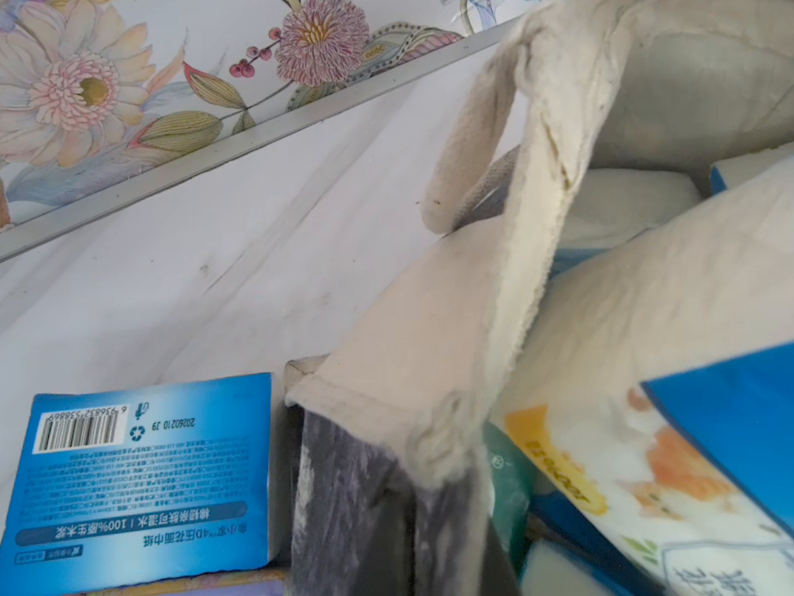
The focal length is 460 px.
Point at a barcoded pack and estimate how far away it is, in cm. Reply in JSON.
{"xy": [138, 500], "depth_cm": 24.0}
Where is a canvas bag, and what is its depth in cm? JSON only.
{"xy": [770, 22], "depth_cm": 16.4}
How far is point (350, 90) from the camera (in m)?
0.454
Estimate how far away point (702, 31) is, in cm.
16.5
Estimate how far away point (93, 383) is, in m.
0.322
